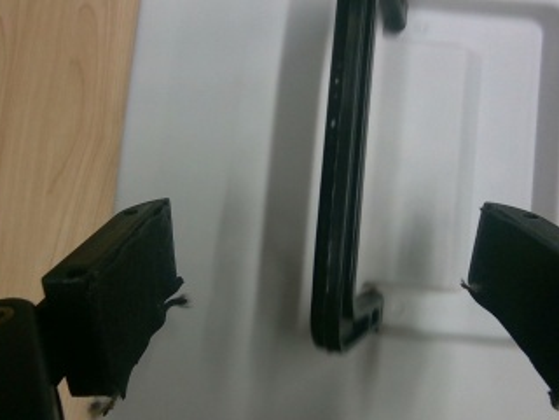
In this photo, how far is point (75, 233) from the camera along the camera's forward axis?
0.273 m

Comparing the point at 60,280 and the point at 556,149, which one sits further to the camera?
the point at 556,149

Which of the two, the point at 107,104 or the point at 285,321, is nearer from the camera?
the point at 285,321

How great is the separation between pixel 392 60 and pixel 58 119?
0.236 meters

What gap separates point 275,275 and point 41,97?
0.240 metres

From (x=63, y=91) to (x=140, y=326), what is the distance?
25.9 centimetres

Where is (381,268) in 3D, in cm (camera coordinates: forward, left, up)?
(16.2, -4.4, -2.5)

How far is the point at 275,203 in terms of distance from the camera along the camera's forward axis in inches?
6.03

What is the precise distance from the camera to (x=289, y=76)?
0.156 meters

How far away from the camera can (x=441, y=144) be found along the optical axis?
168 millimetres

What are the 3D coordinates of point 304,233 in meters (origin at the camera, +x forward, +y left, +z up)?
(0.153, -0.010, -0.009)

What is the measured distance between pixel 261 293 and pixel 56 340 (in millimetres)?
88

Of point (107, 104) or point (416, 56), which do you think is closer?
point (416, 56)

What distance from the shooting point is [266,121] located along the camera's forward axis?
0.509ft

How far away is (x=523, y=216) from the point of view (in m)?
0.085

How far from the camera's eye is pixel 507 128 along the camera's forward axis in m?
0.171

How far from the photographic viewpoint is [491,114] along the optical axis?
0.561 ft
